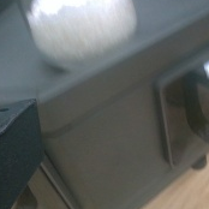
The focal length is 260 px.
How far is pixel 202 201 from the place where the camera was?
0.530 feet

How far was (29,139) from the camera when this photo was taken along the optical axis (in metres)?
0.083

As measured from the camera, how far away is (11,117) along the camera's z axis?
0.077 meters

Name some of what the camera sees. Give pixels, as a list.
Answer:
- white-filled jar (79,13)

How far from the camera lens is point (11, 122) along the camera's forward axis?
7.5cm

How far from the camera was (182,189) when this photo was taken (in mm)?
171
